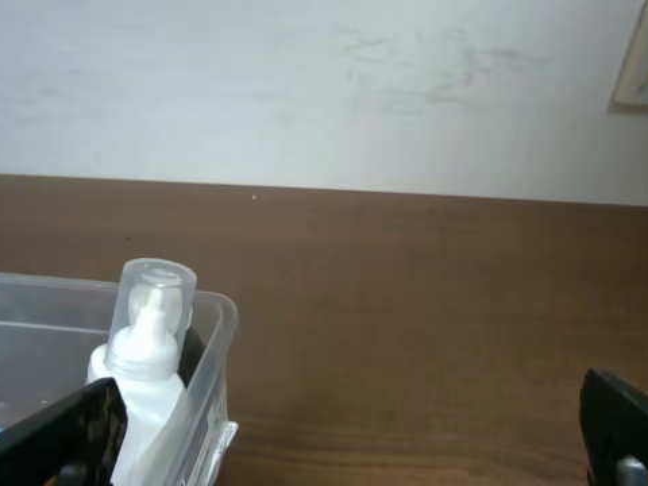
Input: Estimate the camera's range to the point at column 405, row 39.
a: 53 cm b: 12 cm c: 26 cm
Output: a
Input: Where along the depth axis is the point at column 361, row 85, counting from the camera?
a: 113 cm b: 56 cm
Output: b
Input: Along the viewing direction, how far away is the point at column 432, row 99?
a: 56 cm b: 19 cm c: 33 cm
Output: a
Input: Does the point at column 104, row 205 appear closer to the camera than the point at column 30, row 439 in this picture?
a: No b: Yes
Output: a
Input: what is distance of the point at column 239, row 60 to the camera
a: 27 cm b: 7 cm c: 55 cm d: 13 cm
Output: c
